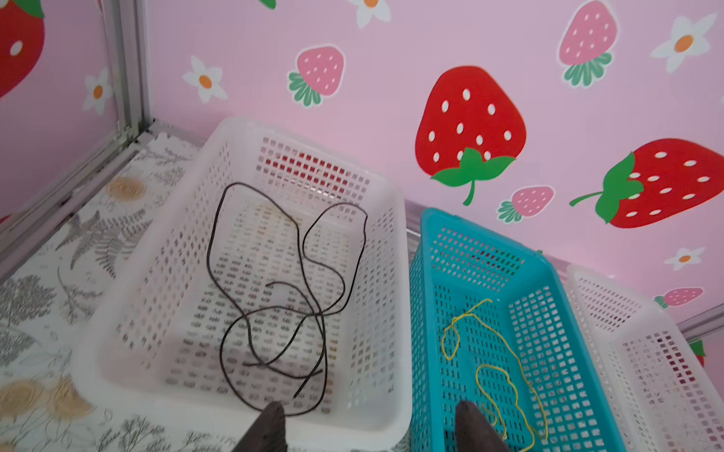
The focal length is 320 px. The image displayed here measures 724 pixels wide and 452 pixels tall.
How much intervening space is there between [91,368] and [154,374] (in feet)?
0.342

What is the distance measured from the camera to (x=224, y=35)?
45.3 cm

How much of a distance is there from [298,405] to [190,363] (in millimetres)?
119

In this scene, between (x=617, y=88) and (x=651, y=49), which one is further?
(x=617, y=88)

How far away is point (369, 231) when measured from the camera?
1.649 ft

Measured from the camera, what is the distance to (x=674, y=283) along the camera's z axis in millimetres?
646

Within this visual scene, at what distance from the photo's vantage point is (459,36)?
419mm

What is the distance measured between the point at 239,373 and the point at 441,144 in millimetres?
411

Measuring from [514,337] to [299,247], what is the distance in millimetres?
380

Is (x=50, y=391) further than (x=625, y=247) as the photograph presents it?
No

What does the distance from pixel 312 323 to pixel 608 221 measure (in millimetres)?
551

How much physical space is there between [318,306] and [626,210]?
55.3 cm

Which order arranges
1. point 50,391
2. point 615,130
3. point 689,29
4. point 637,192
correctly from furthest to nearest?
point 637,192, point 615,130, point 689,29, point 50,391

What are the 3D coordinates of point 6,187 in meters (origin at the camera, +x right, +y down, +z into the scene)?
(-0.395, -0.040, 0.373)

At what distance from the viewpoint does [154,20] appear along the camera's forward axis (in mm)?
450

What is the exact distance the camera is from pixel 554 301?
50.0 centimetres

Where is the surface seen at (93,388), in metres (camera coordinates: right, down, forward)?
(-0.178, 0.101, 0.217)

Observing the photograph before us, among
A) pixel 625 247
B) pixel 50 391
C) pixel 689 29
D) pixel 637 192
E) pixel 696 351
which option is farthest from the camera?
pixel 696 351

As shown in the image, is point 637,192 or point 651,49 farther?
point 637,192

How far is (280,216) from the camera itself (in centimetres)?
49.7

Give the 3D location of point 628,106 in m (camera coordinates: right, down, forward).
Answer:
(0.376, -0.157, 0.444)

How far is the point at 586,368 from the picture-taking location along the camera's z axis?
0.418m

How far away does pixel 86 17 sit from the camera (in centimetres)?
40.0
